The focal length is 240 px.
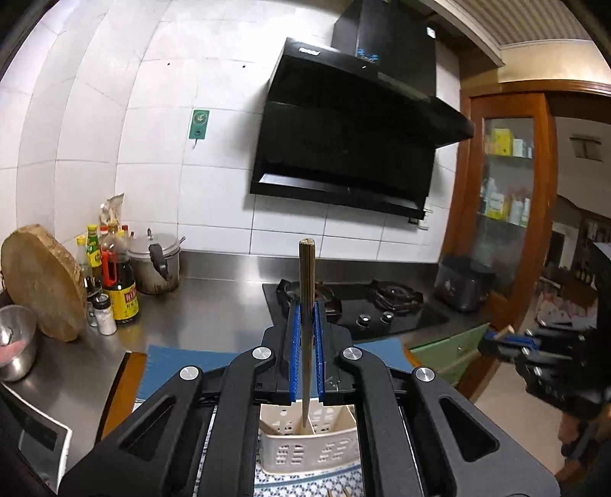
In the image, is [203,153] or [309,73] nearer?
[309,73]

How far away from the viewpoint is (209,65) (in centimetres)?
72.0

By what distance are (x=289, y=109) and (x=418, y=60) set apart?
58.7 cm

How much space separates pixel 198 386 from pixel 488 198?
154.5 centimetres

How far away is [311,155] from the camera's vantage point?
893 mm

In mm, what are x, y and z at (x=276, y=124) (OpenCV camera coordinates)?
(-122, -472, 812)

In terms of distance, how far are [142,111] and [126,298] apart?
763mm

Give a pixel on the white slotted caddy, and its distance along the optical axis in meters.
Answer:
[305, 439], 0.212 meters

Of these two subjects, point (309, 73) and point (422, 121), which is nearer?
point (309, 73)

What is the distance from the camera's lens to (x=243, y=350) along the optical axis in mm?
573

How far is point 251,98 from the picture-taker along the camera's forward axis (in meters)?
0.825

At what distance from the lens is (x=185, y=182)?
84.6 cm

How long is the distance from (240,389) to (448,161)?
156.6 centimetres

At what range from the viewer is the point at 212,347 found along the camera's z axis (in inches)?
21.86

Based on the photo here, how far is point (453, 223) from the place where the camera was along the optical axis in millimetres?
1289

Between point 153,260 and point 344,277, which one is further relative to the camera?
point 344,277

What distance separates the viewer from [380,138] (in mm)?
946

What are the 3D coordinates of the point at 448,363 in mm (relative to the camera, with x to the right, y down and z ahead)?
(666, 551, 872)
